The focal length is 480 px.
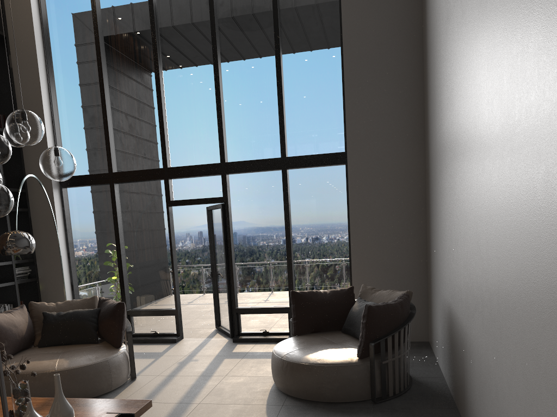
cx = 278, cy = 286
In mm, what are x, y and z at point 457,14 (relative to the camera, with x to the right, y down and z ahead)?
(1292, -1961, 3433)

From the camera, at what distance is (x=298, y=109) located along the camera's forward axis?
6378mm

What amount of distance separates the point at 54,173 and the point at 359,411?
3.00 metres

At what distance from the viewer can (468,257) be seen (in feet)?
11.0

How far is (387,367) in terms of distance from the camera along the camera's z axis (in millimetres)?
4305

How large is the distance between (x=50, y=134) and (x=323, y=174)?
13.3 ft

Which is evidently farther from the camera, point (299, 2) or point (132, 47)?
point (132, 47)

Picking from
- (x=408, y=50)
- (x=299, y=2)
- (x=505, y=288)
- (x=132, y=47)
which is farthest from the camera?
(x=132, y=47)

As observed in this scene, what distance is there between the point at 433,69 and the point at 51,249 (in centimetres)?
571

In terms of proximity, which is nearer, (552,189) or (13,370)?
(552,189)

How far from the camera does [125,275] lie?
717cm

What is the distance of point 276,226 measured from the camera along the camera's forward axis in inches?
262

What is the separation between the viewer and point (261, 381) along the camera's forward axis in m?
4.99

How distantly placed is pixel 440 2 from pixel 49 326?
16.8 feet

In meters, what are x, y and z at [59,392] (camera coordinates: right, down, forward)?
(-1.41, 0.69, 3.07)

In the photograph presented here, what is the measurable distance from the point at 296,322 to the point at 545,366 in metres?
3.50

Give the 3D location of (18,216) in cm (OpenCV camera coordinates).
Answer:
(-387, -103, 710)

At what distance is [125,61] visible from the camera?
6.76 meters

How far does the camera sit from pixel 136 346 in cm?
686

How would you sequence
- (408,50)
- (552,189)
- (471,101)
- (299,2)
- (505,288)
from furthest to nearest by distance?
(299,2)
(408,50)
(471,101)
(505,288)
(552,189)

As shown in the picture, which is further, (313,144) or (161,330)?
(161,330)

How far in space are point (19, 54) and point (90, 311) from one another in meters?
4.12

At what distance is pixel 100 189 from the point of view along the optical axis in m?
7.11
